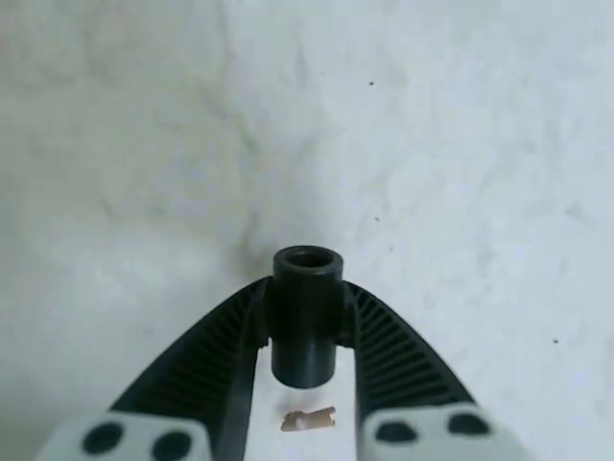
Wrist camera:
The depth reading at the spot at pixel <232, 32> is 12.1 centimetres.
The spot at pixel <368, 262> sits 14.0 centimetres from the camera.
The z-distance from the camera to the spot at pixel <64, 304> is 14.1 centimetres.
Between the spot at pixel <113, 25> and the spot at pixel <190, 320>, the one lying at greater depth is the spot at pixel <190, 320>.
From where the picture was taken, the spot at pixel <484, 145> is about 13.2 centimetres away.
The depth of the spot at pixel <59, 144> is 12.7 centimetres.
